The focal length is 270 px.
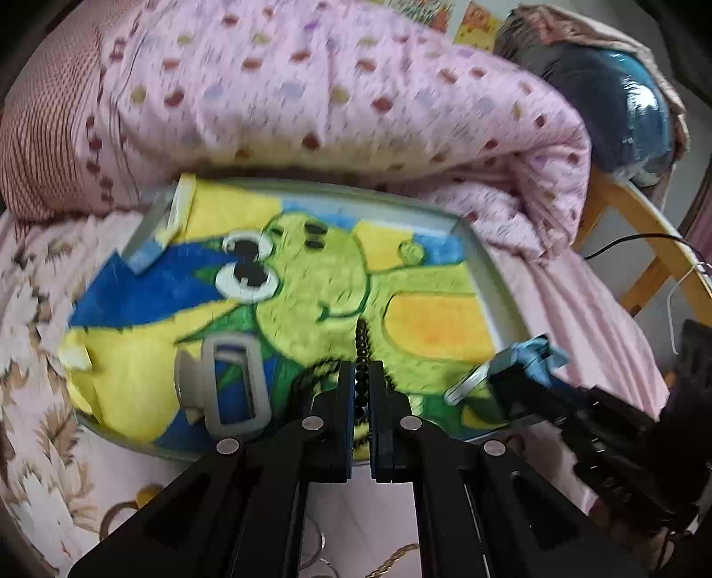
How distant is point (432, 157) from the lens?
251 mm

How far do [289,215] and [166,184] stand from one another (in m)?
0.14

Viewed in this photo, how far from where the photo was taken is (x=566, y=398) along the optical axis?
115 millimetres

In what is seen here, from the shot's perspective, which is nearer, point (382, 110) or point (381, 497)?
point (381, 497)

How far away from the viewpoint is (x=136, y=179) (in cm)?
18.6

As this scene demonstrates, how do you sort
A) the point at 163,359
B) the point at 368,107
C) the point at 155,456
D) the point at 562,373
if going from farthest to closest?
1. the point at 562,373
2. the point at 368,107
3. the point at 163,359
4. the point at 155,456

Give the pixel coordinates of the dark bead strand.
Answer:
[362, 351]

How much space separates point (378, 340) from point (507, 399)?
108mm

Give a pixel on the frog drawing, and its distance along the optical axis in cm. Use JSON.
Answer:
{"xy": [312, 276], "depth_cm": 23.5}

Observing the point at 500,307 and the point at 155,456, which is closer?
the point at 155,456

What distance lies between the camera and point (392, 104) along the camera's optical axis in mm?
198

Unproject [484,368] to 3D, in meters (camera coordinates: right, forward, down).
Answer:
(0.095, 0.186, 0.051)

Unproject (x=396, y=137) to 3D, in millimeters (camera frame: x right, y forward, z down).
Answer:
(36, 220, -151)

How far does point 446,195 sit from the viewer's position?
0.34 meters

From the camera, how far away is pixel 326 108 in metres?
0.19

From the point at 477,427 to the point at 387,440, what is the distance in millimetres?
152

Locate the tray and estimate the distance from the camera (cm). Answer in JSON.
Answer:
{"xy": [485, 267], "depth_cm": 28.1}

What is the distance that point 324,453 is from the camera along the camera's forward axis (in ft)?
0.21

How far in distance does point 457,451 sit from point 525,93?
35.2 centimetres

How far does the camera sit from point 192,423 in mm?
134
